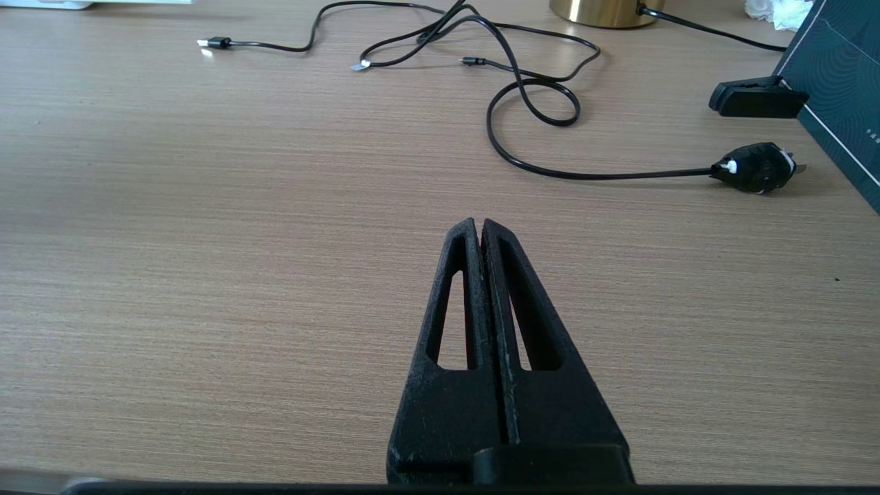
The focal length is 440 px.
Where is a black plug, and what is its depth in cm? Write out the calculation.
Location: (756, 167)
Opposite edges: (748, 145), (759, 193)
Span in the image = √((759 - 748)² + (193 - 145)²) = 49 px
True span ≈ 3.2 cm
Distance = focal length × true span / span in the image = 440 × 3.2 / 49 = 28.7 cm
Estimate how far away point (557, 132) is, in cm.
34.1
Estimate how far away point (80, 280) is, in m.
0.254
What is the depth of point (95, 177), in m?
0.319
